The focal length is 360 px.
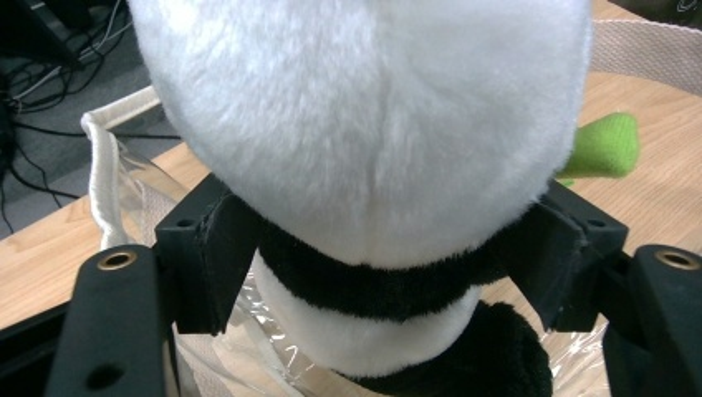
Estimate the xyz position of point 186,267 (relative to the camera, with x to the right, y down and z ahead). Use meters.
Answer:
(-0.034, 0.014, 0.075)

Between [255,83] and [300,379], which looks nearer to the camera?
[255,83]

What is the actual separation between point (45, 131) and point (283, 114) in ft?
5.575

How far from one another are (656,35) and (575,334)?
182mm

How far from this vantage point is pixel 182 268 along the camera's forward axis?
0.245 ft

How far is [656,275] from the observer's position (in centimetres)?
6.2

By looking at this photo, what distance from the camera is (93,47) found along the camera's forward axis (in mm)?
1538

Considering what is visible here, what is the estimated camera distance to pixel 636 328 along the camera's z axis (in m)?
0.064

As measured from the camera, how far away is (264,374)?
0.245 meters

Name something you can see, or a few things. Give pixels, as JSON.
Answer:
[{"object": "little green leaf", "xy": [608, 144]}, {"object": "panda plush", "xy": [365, 149]}]

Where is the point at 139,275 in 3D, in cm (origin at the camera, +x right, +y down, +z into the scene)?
(-3.8, 1.4, 6.4)

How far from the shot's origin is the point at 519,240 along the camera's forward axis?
0.092 metres

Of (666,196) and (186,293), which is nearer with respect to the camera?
(186,293)

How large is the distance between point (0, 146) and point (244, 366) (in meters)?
1.544

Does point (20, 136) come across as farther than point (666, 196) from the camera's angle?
Yes

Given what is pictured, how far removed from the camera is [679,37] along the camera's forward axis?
0.151 meters

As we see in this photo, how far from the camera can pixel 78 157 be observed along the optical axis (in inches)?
49.24

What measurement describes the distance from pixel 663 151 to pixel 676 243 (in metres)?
0.089
